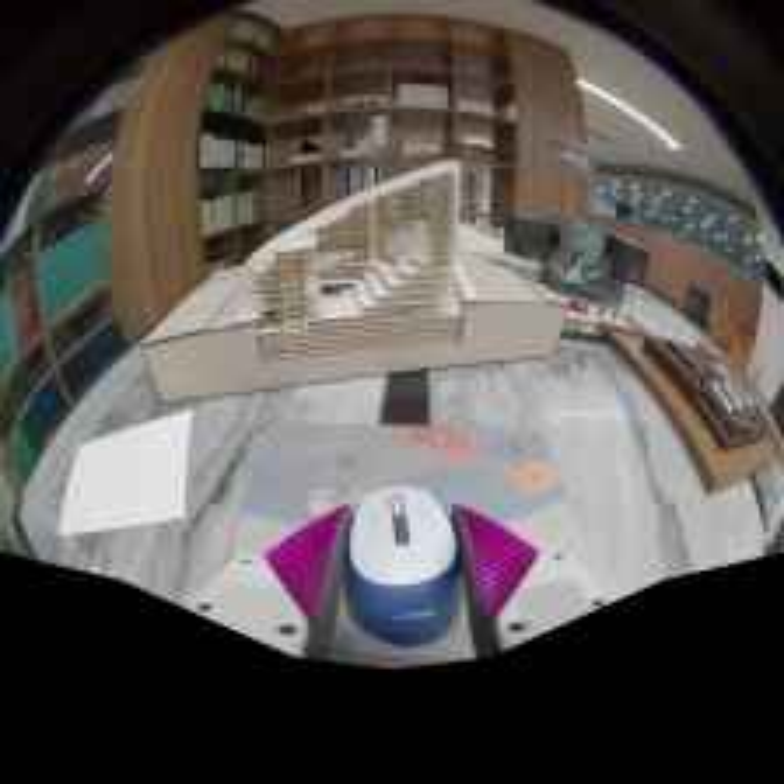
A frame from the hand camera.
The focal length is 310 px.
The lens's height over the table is 19 centimeters.
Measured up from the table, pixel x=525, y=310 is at 7 centimeters.
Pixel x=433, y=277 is 11 centimeters above the table.
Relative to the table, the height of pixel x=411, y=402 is 0 centimeters.
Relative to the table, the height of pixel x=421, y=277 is 11 centimeters.
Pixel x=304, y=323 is 8 centimeters above the table.
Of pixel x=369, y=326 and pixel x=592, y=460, pixel x=592, y=460 is lower.
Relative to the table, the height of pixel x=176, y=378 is 3 centimeters.
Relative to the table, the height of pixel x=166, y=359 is 6 centimeters.
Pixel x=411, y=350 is 3 centimeters above the table.
